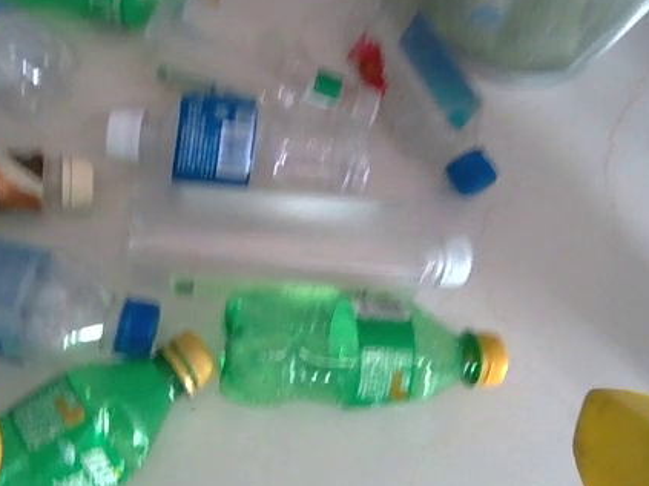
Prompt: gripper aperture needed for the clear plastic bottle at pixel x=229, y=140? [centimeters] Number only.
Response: 5.5

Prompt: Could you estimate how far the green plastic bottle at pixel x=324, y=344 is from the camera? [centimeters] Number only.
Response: 31.1

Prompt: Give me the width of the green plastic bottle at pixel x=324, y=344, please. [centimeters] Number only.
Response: 6.0

